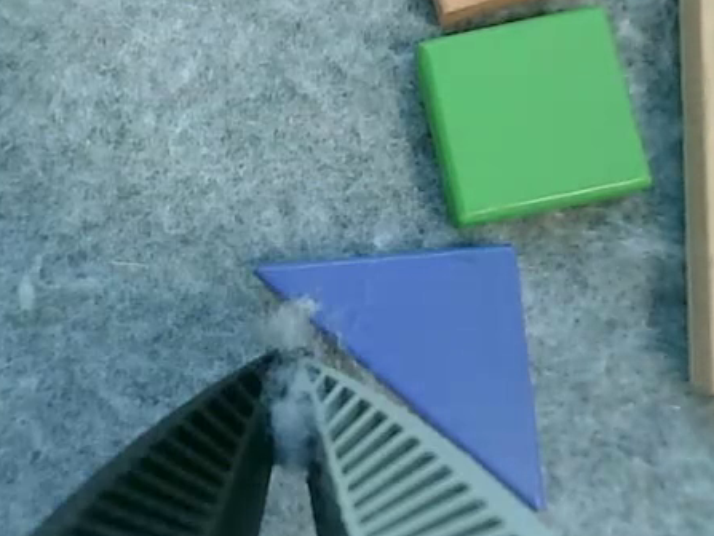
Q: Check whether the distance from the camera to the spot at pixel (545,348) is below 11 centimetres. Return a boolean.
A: False
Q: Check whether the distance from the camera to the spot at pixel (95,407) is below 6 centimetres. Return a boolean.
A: False
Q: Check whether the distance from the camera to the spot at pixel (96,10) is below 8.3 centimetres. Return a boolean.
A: False
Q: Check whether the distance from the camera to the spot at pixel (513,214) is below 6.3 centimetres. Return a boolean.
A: False
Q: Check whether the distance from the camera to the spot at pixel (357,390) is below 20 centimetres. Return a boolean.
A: True
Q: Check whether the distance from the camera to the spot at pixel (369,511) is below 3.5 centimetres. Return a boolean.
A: False
